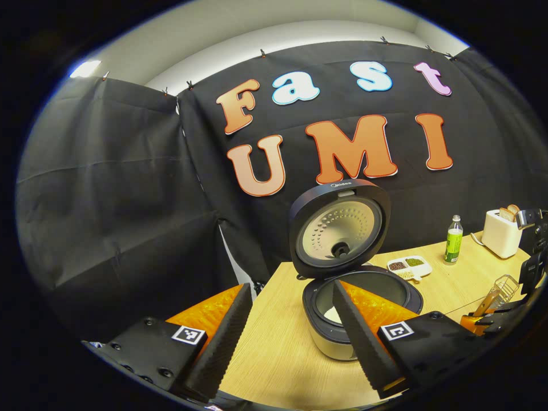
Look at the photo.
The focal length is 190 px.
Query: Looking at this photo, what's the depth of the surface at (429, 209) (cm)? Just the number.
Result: 59.5
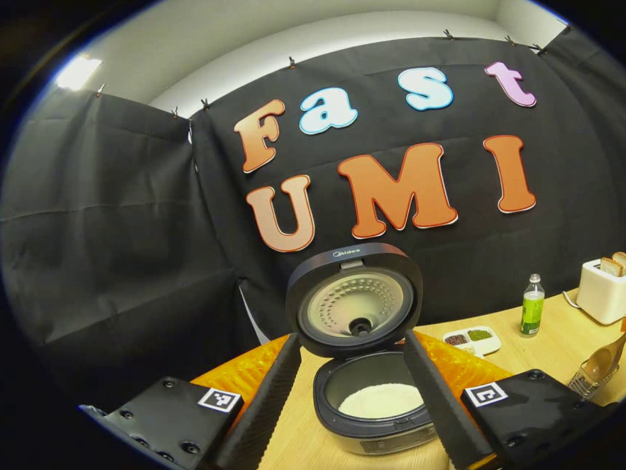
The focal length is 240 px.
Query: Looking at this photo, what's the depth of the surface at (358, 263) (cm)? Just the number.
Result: 32.1
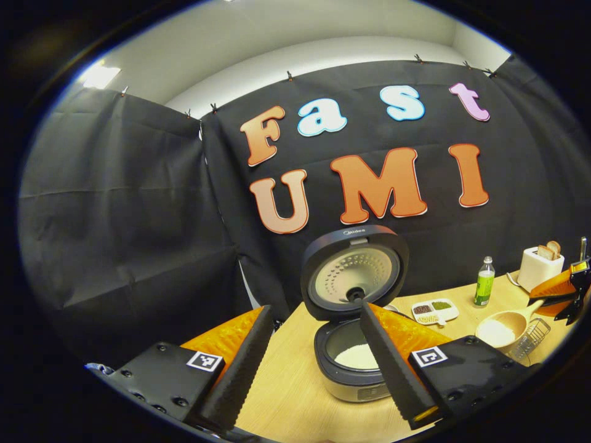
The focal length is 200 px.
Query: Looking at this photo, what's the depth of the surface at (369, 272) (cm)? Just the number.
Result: 38.1
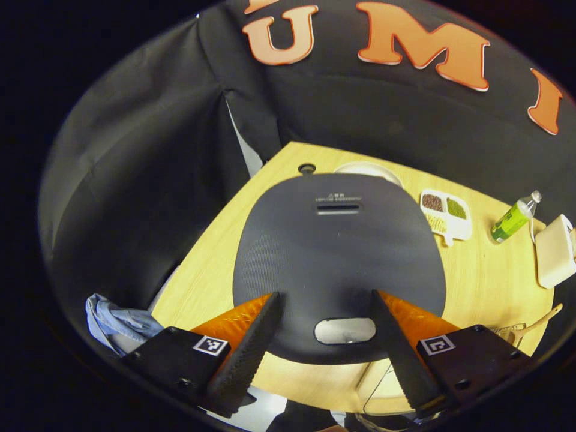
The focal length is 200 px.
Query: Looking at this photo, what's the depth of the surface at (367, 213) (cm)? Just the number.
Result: 18.2
